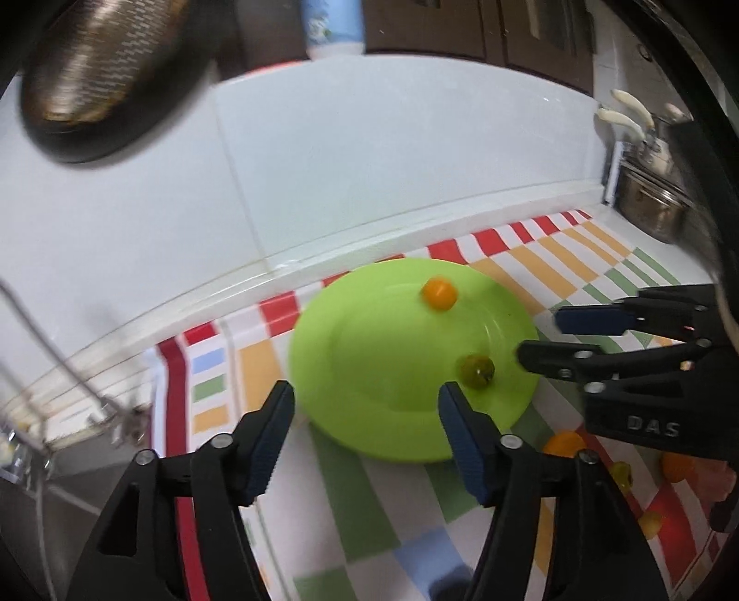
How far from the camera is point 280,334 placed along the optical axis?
0.938 feet

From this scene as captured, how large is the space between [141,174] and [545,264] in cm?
46.3

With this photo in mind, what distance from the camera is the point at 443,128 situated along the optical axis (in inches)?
10.30

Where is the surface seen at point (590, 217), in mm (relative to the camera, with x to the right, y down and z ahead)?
(435, -188, 398)

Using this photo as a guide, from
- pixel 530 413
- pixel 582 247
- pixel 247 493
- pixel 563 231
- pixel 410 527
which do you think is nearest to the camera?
pixel 247 493

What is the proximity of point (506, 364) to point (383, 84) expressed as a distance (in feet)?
0.92

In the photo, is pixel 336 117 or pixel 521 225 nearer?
pixel 336 117

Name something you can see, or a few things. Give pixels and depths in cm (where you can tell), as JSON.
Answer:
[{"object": "dark round pan", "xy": [102, 79]}, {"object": "lime-green plate", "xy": [369, 402], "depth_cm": 21.0}, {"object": "blue bottle", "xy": [331, 28]}, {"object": "orange cherry tomato", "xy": [439, 294], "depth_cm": 25.9}, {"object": "steel pot", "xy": [651, 208]}]

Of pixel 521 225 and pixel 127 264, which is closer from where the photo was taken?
pixel 127 264

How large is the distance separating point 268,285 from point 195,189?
128mm

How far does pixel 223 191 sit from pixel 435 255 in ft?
0.81

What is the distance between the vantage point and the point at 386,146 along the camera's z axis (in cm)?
25.5

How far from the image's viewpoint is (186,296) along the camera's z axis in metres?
0.26

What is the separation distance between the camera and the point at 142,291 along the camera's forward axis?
0.770ft

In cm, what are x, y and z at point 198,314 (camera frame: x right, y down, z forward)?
(-18.1, 0.0, 26.7)

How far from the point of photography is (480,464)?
2.72 inches

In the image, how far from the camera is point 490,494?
0.06 m

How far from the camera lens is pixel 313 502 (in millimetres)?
164
